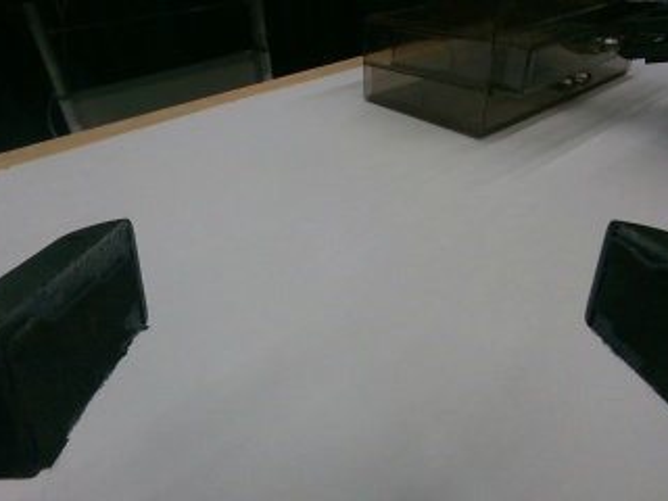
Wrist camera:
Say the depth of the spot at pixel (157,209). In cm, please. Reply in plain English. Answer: The z-distance from the camera to the spot at pixel (157,209) is 28.5 centimeters.
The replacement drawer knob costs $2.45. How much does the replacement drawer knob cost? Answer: $2.45
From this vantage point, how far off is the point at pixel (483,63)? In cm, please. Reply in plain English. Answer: The distance between the lens and the point at pixel (483,63) is 31.4 centimeters.
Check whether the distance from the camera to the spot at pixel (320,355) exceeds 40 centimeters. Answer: No
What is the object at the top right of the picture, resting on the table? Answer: A tinted clear drawer box
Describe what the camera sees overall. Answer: A mostly bare work surface stretches across the view, with dark gripper fingers at the left and right edges. A see-through, smoky-tinted container with drawers sits near the back. The area beyond the surface is dark.
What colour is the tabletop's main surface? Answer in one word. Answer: White
